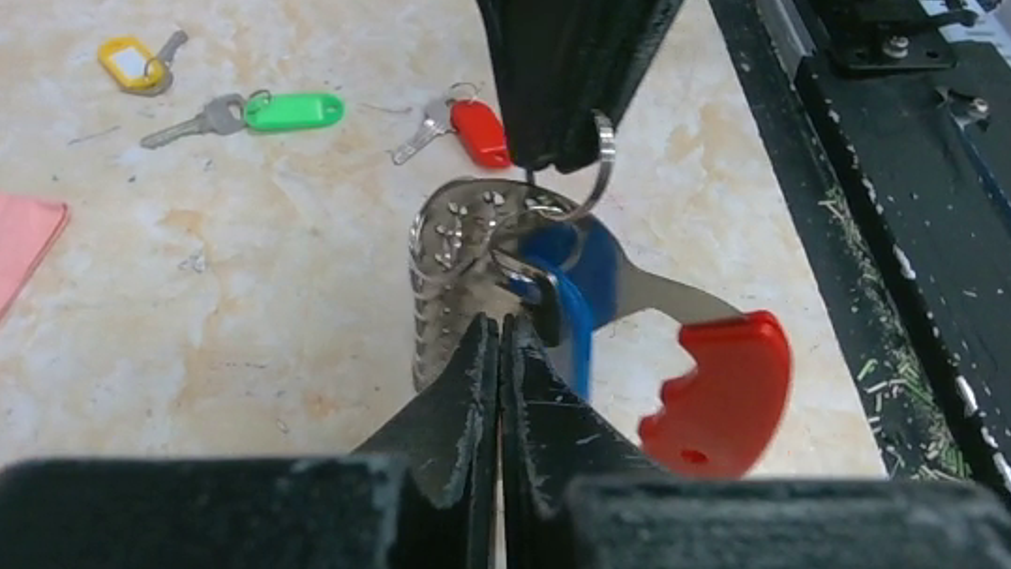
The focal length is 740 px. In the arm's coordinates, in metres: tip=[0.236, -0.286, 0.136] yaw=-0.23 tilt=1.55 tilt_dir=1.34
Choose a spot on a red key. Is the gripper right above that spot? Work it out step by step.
Red key: pixel (481, 132)
Where the gripper would land: (501, 335)
Offset right in the image ≈ -0.016 m
Offset up in the image ≈ 0.186 m
Image right, in the arm's axes = (cos(yaw), sin(yaw)) = (cos(-0.23), sin(-0.23)) = (0.974, -0.228)
Image up, in the arm's axes = (-sin(yaw), cos(yaw)) = (0.228, 0.974)
Move = offset right · image right + offset up · image up = -0.016 · (0.974, -0.228) + 0.186 · (0.228, 0.974) = (0.027, 0.185) m
New position = tip + move = (0.236, -0.286) + (0.027, 0.185) = (0.263, -0.101) m
Distance to move = √(0.027² + 0.185²) = 0.187 m
Lined up (within 0.02 m)? 0.187 ≥ 0.02, so no
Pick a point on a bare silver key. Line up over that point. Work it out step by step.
Bare silver key: pixel (222, 119)
Where the gripper would land: (501, 335)
Offset right in the image ≈ -0.144 m
Offset up in the image ≈ 0.194 m
Image right, in the arm's axes = (cos(yaw), sin(yaw)) = (cos(-0.23), sin(-0.23)) = (0.974, -0.228)
Image up, in the arm's axes = (-sin(yaw), cos(yaw)) = (0.228, 0.974)
Move = offset right · image right + offset up · image up = -0.144 · (0.974, -0.228) + 0.194 · (0.228, 0.974) = (-0.096, 0.222) m
New position = tip + move = (0.236, -0.286) + (-0.096, 0.222) = (0.140, -0.064) m
Distance to move = √((-0.096)² + 0.222²) = 0.242 m
Lined up already (within 0.02 m)? 0.242 ≥ 0.02, so no
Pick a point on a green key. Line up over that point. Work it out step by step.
Green key: pixel (272, 113)
Where the gripper would land: (501, 335)
Offset right in the image ≈ -0.119 m
Offset up in the image ≈ 0.195 m
Image right, in the arm's axes = (cos(yaw), sin(yaw)) = (cos(-0.23), sin(-0.23)) = (0.974, -0.228)
Image up, in the arm's axes = (-sin(yaw), cos(yaw)) = (0.228, 0.974)
Move = offset right · image right + offset up · image up = -0.119 · (0.974, -0.228) + 0.195 · (0.228, 0.974) = (-0.071, 0.217) m
New position = tip + move = (0.236, -0.286) + (-0.071, 0.217) = (0.165, -0.069) m
Distance to move = √((-0.071)² + 0.217²) = 0.228 m
Lined up already (within 0.02 m)? 0.228 ≥ 0.02, so no
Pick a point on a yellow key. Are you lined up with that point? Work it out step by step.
Yellow key: pixel (143, 72)
Where the gripper would land: (501, 335)
Offset right in the image ≈ -0.191 m
Offset up in the image ≈ 0.224 m
Image right, in the arm's axes = (cos(yaw), sin(yaw)) = (cos(-0.23), sin(-0.23)) = (0.974, -0.228)
Image up, in the arm's axes = (-sin(yaw), cos(yaw)) = (0.228, 0.974)
Move = offset right · image right + offset up · image up = -0.191 · (0.974, -0.228) + 0.224 · (0.228, 0.974) = (-0.135, 0.262) m
New position = tip + move = (0.236, -0.286) + (-0.135, 0.262) = (0.101, -0.024) m
Distance to move = √((-0.135)² + 0.262²) = 0.295 m
Lined up (within 0.02 m)? 0.295 ≥ 0.02, so no
